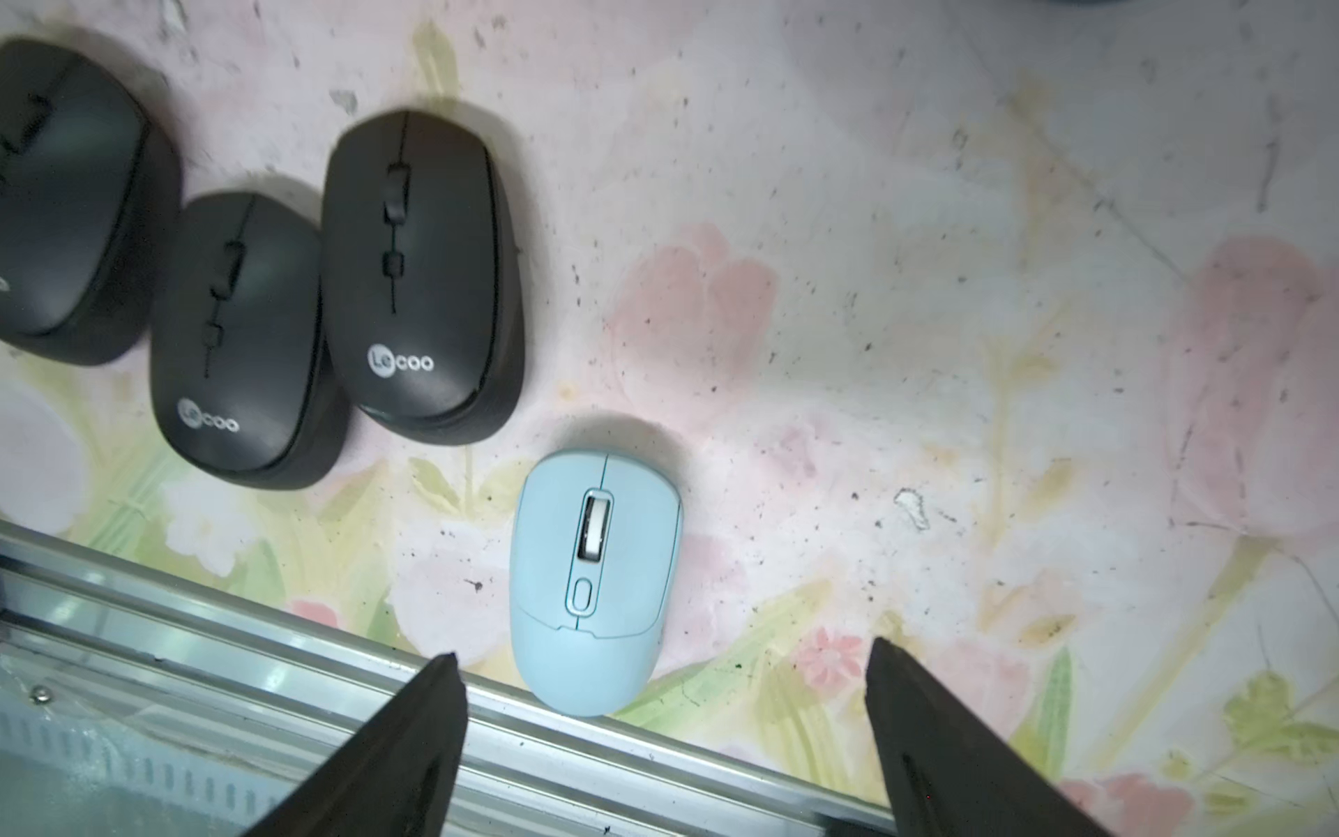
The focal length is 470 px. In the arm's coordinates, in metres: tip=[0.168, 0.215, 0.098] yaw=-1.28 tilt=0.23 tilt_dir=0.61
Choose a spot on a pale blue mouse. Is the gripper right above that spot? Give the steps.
Pale blue mouse: pixel (593, 579)
Going straight down, the gripper lands at: (680, 522)
Offset right in the picture ≈ -0.027 m
Offset up in the picture ≈ -0.015 m
Picture right, in the arm's axes = (cos(yaw), sin(yaw)) = (cos(-1.28), sin(-1.28)) = (0.287, -0.958)
Picture up, in the arm's axes = (-sin(yaw), cos(yaw)) = (0.958, 0.287)
Move = offset right × picture right + offset up × picture up = -0.027 × (0.287, -0.958) + (-0.015) × (0.958, 0.287) = (-0.022, 0.022) m
Target = tip + move = (0.168, 0.215) + (-0.022, 0.022) = (0.146, 0.237) m
Length of the move = √((-0.022)² + 0.022²) = 0.031 m
Lined up (within 0.02 m)? 0.031 ≥ 0.02, so no
